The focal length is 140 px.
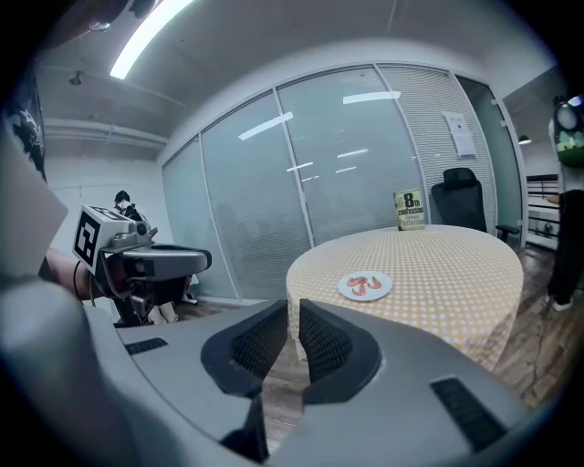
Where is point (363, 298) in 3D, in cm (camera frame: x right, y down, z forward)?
(17.7, 16.7, 30.4)

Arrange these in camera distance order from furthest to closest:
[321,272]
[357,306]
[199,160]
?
1. [199,160]
2. [321,272]
3. [357,306]

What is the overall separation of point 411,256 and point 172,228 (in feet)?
8.95

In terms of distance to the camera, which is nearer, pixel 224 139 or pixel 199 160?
pixel 224 139

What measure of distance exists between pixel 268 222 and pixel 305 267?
0.81 m

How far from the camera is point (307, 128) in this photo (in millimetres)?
1079

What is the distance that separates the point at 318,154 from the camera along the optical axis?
1.10m

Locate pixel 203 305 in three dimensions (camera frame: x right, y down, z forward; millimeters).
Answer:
(-1341, 1094, 1707)

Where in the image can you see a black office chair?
[461,205]

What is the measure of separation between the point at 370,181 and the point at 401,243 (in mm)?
664

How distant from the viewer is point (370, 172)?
101.8cm

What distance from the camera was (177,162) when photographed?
5.135 feet

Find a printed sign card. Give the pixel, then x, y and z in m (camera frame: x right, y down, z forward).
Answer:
(411, 211), at (0.735, -0.130, 0.699)

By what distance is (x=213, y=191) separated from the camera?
1.46 m

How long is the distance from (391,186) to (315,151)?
0.72 m

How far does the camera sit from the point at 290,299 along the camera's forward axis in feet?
1.34

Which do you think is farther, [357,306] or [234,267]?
[234,267]

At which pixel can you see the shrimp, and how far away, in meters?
(359, 290), 0.339 meters

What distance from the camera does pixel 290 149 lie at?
1.15 meters

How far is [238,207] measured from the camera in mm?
1398
